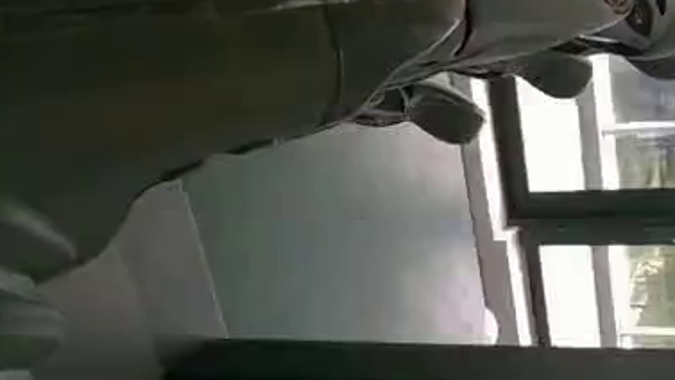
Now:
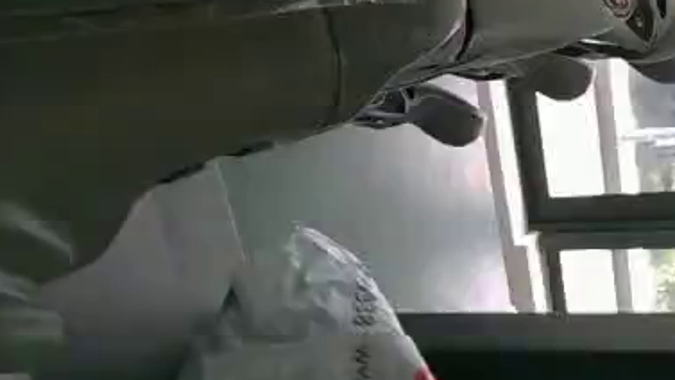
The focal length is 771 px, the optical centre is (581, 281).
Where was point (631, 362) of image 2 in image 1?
out of view
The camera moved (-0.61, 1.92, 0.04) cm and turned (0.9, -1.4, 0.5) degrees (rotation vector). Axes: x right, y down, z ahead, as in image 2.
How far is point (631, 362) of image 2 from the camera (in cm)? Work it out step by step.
In image 1: out of view, so can't triangulate
Depth by eye ≈ 29.1 cm
